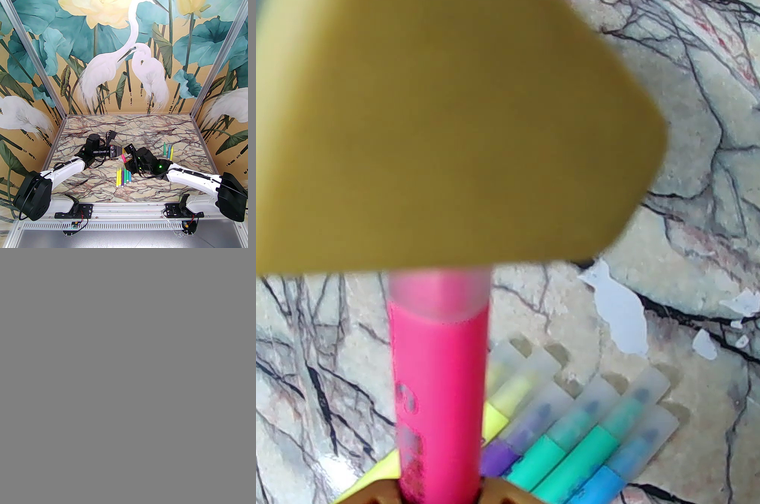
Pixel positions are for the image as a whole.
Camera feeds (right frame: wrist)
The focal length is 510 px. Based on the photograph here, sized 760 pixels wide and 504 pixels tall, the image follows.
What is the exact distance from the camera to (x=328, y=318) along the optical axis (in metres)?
0.273

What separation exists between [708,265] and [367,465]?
0.652 feet

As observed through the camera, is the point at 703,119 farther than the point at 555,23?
Yes

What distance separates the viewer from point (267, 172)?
32 mm

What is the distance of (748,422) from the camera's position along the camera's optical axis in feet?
0.675

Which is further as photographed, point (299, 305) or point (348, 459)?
point (299, 305)

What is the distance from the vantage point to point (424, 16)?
3.1 centimetres

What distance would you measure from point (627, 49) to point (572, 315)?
0.585ft

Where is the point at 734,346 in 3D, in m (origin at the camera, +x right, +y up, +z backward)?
(0.111, -0.047, -0.222)

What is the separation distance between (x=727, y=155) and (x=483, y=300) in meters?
0.235

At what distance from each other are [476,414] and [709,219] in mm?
207

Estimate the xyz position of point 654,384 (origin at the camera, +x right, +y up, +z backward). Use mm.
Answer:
(67, -60, -216)

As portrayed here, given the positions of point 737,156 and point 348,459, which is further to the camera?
point 737,156

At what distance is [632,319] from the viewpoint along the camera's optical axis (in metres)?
0.239

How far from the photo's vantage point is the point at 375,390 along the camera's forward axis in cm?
25.0

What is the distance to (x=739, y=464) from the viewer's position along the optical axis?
0.199m

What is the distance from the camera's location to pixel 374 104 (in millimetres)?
33

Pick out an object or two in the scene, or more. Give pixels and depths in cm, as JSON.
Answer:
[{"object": "pink pen", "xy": [440, 382], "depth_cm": 7.5}]
